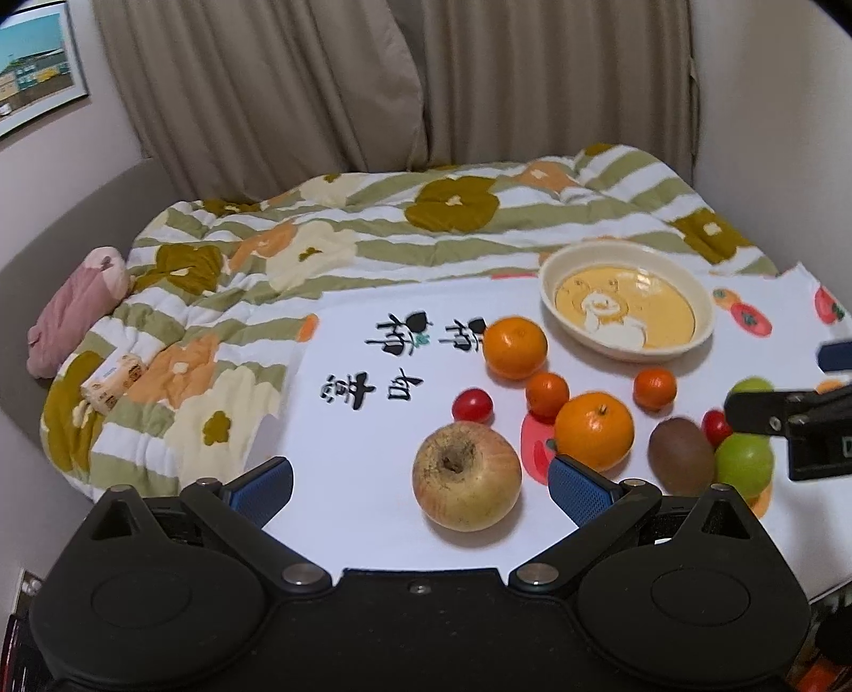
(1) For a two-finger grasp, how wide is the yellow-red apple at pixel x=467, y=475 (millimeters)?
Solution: Roughly 70 mm.
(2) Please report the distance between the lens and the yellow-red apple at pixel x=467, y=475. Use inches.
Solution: It's about 9.2 in away.
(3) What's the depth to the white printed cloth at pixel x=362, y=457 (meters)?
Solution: It's 0.325 m away.
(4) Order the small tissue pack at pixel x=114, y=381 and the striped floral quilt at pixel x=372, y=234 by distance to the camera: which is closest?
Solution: The small tissue pack.
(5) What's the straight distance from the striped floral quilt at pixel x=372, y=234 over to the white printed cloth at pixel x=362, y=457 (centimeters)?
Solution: Best guess: 77.7 cm.
